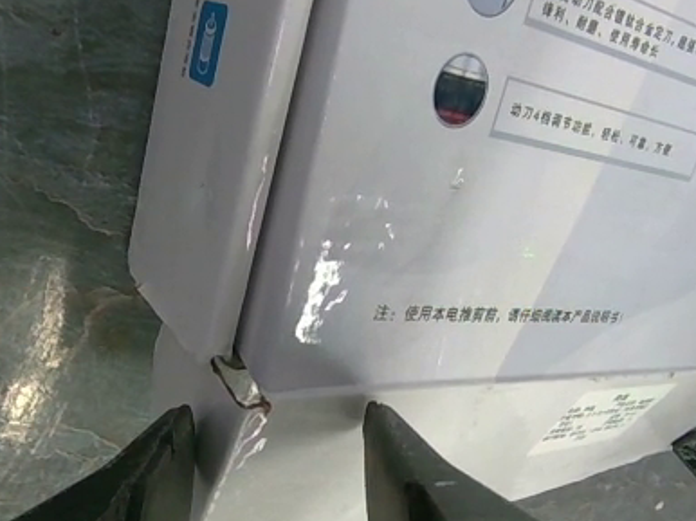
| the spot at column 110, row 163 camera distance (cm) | 17.4 |
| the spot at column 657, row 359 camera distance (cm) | 21.7 |
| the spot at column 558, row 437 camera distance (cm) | 21.2 |
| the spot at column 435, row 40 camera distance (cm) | 13.2 |
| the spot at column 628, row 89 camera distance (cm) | 16.5 |
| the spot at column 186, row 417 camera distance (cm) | 13.2 |
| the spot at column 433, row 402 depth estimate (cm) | 16.8 |
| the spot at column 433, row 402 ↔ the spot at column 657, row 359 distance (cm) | 8.7 |
